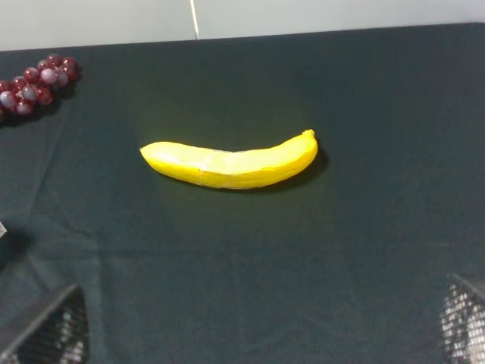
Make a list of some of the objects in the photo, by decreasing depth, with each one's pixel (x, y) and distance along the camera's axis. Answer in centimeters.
1. red grape bunch: [19, 96], 55.3 cm
2. yellow banana: [206, 167], 45.7 cm

